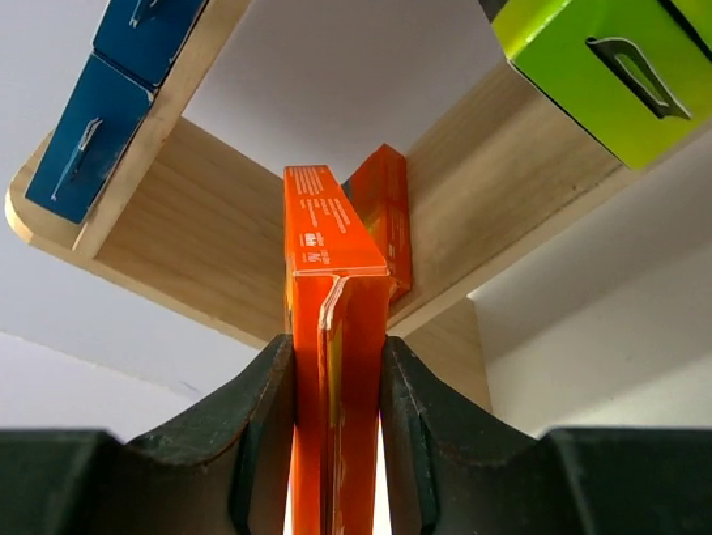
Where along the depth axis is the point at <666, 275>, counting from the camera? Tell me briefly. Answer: About 46.4 cm from the camera.
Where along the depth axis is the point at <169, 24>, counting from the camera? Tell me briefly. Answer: The depth is 23.0 cm.
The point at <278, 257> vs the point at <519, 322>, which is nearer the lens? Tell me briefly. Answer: Going with the point at <278, 257>.
